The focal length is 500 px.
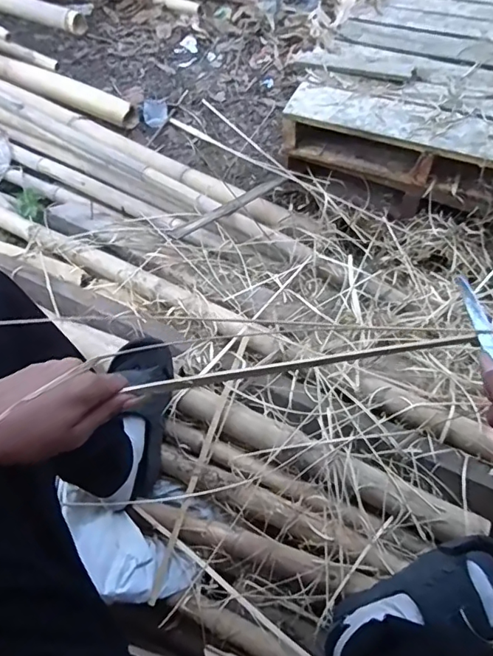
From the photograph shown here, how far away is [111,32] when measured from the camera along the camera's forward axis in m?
1.76

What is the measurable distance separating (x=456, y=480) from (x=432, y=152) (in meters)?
0.66

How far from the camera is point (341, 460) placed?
750mm

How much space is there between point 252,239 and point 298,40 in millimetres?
1017

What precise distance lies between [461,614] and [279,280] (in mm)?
644

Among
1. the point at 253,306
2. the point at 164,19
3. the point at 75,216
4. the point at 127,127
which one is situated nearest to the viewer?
the point at 253,306

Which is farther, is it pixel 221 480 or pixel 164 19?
pixel 164 19

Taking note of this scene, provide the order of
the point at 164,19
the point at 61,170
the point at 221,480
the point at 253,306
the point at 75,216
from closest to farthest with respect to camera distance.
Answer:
the point at 221,480, the point at 253,306, the point at 75,216, the point at 61,170, the point at 164,19

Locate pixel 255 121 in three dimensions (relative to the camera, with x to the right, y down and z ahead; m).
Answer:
(0.029, -0.658, 1.583)

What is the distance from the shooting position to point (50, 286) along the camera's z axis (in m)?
1.02

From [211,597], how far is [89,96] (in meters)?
1.47

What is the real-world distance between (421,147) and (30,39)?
151.7 centimetres

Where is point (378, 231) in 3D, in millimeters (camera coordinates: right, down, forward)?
(313, -229, 1172)

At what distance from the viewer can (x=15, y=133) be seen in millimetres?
1450

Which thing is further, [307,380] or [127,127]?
[127,127]

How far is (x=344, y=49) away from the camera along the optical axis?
1.18m

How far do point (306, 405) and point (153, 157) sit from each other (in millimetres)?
940

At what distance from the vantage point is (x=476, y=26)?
1.19 m

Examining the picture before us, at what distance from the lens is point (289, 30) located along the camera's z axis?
67.23 inches

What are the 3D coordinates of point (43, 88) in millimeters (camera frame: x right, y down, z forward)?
(-644, -762, 1579)

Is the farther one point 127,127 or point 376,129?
point 127,127

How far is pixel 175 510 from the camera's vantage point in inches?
29.90

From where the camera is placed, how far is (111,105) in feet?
5.07
